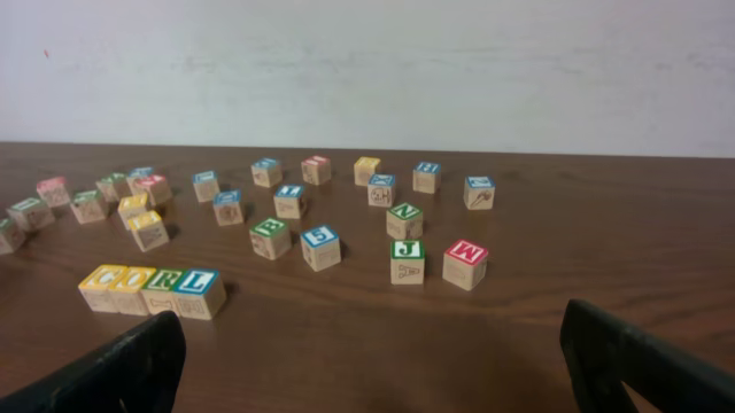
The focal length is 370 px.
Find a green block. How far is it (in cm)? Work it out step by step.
Position in the image: (407, 250)
Opposite edges: (392, 249), (423, 249)
Span in pixels = 423 − 392 = 31 px
Actual span ≈ 2.9 cm
Depth = focal length × actual span ÷ span in pixels = 370 × 2.9 ÷ 31 = 34.6 cm
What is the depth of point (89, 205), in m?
0.463
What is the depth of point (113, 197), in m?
0.504
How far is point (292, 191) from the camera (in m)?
0.452
